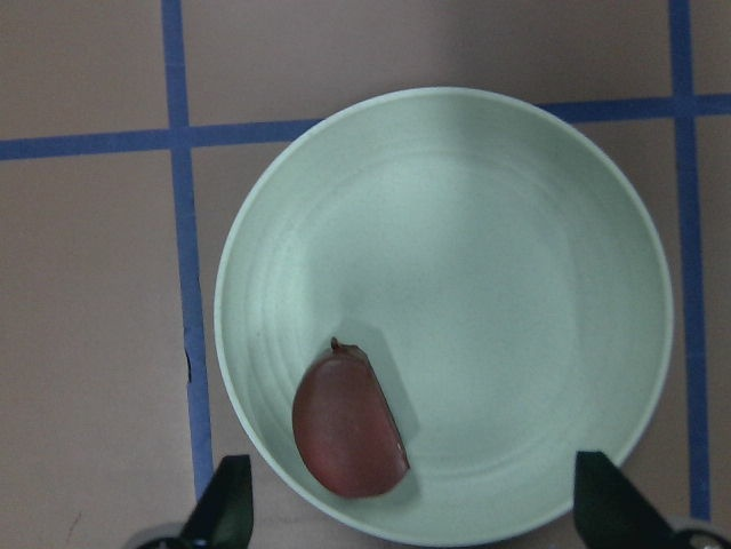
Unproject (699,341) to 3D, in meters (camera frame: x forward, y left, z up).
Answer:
(0.251, -0.157, -0.032)

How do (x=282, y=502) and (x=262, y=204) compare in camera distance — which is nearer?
(x=262, y=204)

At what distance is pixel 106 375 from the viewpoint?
0.853 feet

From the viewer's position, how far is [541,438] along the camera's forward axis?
24.9cm

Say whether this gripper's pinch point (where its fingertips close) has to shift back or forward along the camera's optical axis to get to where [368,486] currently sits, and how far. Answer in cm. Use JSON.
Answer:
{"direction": "forward", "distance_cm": 5.8}

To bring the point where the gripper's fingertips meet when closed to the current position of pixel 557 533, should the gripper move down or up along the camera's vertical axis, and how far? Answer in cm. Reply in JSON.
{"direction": "down", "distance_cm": 6.8}

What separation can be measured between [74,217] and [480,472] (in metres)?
0.231

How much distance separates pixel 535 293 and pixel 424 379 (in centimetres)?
6.6

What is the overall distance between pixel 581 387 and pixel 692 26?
6.93 inches

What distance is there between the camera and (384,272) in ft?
0.824

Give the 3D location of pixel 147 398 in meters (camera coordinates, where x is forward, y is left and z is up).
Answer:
(0.260, 0.110, -0.061)

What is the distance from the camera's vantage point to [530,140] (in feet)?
0.768

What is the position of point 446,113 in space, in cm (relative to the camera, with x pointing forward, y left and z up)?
(23.2, -3.3, 7.0)

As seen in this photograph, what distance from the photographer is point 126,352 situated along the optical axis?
0.850ft

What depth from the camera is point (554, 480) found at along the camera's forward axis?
240mm

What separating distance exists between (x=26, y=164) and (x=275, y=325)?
5.71 inches

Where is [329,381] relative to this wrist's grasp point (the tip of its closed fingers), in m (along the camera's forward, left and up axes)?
(0.057, 0.029, 0.014)

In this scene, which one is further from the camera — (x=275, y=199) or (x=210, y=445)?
(x=210, y=445)

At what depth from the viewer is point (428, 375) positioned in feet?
0.829

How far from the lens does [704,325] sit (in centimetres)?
25.1

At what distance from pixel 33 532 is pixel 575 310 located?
28.9 centimetres

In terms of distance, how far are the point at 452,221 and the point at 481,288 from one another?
1.36 inches

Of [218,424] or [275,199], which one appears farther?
[218,424]

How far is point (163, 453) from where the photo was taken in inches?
10.26

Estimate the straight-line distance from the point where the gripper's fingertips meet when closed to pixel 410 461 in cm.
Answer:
9.9
